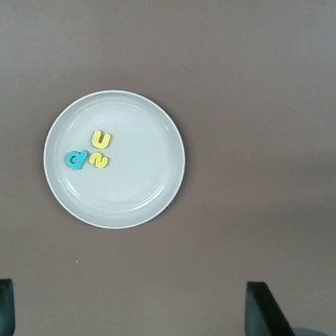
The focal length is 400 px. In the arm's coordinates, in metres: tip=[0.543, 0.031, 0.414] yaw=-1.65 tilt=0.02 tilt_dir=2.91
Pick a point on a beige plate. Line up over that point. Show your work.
Beige plate: pixel (138, 203)
Going straight down, the gripper lands at: (150, 150)
Offset right in the image ≈ -0.019 m
Offset up in the image ≈ -0.078 m
Image right, in the arm's axes = (cos(yaw), sin(yaw)) = (cos(-1.65), sin(-1.65)) = (-0.079, -0.997)
Image up, in the arm's axes = (-sin(yaw), cos(yaw)) = (0.997, -0.079)
Move = offset right · image right + offset up · image up = -0.019 · (-0.079, -0.997) + (-0.078) · (0.997, -0.079) = (-0.076, 0.025) m
New position = tip + move = (0.543, 0.031) + (-0.076, 0.025) = (0.467, 0.056) m
Distance to move = √((-0.076)² + 0.025²) = 0.080 m
Lined up before moving (within 0.02 m)? 0.080 ≥ 0.02, so no
